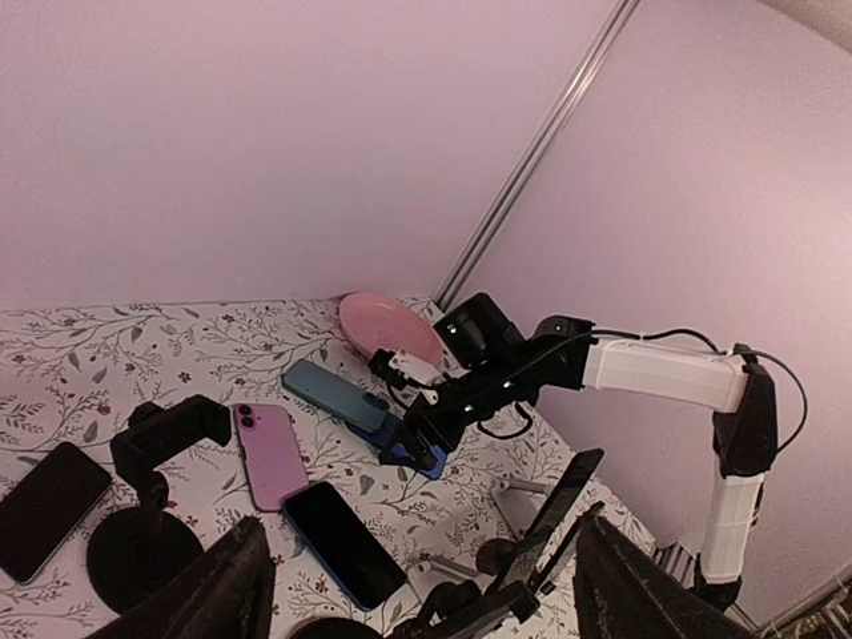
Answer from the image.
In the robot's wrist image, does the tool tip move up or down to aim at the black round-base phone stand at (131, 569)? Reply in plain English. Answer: To line up on the black round-base phone stand at (131, 569), the camera view shows the gripper should go down.
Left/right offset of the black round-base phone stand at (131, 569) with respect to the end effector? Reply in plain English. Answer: For the fingers to line up with the black round-base phone stand at (131, 569), the hand should shift 24.4 cm left.
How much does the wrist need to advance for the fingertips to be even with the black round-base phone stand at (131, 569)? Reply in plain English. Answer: Looking down the gripper's axis, the fingertips are behind the black round-base phone stand at (131, 569) by 10.3 cm.
